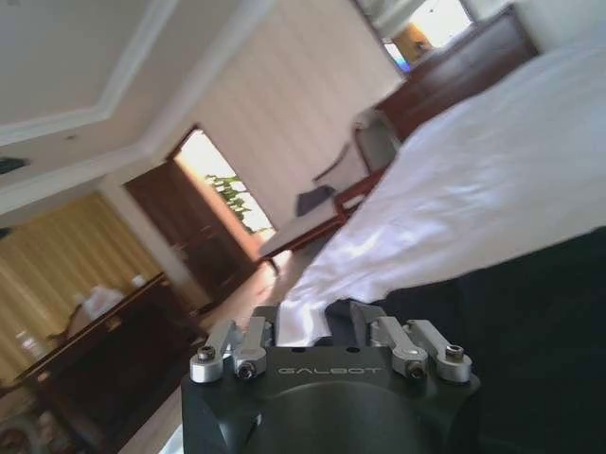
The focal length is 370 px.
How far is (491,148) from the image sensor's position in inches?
26.42

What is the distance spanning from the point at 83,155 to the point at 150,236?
4.098ft

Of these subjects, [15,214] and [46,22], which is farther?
[15,214]

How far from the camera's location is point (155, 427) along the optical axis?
8.886 feet

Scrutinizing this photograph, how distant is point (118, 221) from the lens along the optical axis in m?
4.815

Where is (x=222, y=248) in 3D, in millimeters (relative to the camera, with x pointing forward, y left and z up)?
(5181, 1062, -246)

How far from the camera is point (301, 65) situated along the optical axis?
12.226 ft

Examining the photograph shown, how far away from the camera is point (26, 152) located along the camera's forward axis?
3.331m

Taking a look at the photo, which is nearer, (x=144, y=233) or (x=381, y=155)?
(x=381, y=155)

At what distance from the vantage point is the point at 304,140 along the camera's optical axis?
4085mm

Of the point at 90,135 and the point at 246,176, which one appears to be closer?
the point at 90,135

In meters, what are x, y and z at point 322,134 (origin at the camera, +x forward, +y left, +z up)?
(3.961, -0.245, 1.023)

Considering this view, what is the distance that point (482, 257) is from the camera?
39.3 cm

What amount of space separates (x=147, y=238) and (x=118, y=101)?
1.885 metres

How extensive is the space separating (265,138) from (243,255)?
71.16 inches

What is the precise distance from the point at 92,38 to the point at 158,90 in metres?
1.263

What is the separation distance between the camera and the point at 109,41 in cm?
291.2

